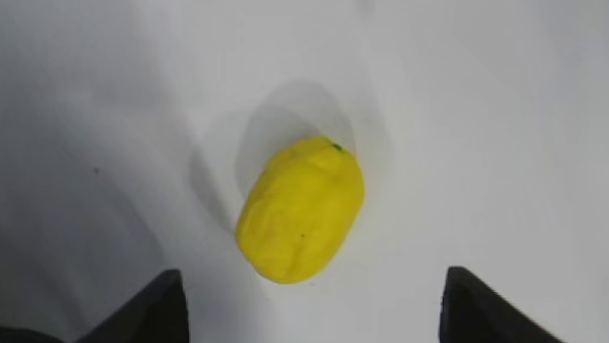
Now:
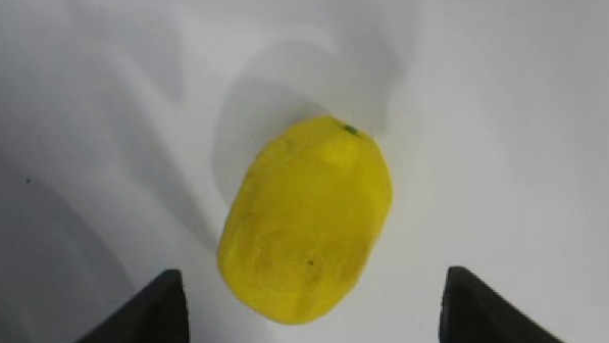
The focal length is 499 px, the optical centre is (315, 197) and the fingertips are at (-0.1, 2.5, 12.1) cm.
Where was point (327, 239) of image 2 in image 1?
[316, 219]
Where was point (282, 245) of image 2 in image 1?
[282, 222]
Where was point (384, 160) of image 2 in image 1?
[359, 169]
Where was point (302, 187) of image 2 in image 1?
[300, 182]
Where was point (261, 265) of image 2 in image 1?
[266, 235]
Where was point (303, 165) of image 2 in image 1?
[301, 168]
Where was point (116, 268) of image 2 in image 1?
[153, 245]
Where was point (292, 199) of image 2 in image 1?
[292, 189]
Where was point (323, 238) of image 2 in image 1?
[313, 218]
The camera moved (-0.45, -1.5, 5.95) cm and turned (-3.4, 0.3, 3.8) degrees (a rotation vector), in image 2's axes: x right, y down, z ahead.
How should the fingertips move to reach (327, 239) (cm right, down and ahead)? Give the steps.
Match in image 1: (316, 219)
Lens distortion: small
With the camera's turn undone = (316, 219) rotated by (3.4, -0.3, -3.8) degrees = (314, 189)
Disparity in y = 189 - 239 = -50 px
Pixels from centre = 189 - 197 = -8 px
Depth = (focal length * move down - pixels from centre * move ahead) / disparity = (499 * (-1.5) - (-8) * 5.95) / (-50) = (-748.5 - (-47.6)) / (-50) = -700.9 / (-50) = 14.0 cm
Right of the camera = (x - centre x) * depth / focal length = (327 - 315) * 14.0 / 499 = 0.3 cm
Down from the camera = (y - centre y) * depth / focal length = (239 - 197) * 14.0 / 499 = 1.2 cm
From the fingertips = (right, down, depth) - fingertips = (0.3, 1.2, 14.0) - (-0.1, 2.5, 12.1) = (0.4, -1.3, 1.9) cm
Between the fingers? no
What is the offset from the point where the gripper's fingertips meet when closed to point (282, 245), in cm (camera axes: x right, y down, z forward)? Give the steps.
Match in image 1: (282, 222)
Lens distortion: small
With the camera's turn undone = (282, 222) rotated by (3.4, -0.3, -3.8) degrees = (280, 195)
Disparity in y = 195 - 245 = -50 px
Pixels from centre = 195 - 197 = -2 px
Depth = (focal length * move down - pixels from centre * move ahead) / disparity = (499 * (-1.5) - (-2) * 5.95) / (-50) = (-748.5 - (-11.9)) / (-50) = -736.6 / (-50) = 14.7 cm
Right of the camera = (x - centre x) * depth / focal length = (282 - 315) * 14.7 / 499 = -1.0 cm
Down from the camera = (y - centre y) * depth / focal length = (245 - 197) * 14.7 / 499 = 1.4 cm
From the fingertips = (right, down, depth) - fingertips = (-1.0, 1.4, 14.7) - (-0.1, 2.5, 12.1) = (-0.9, -1.1, 2.6) cm
Between the fingers? no
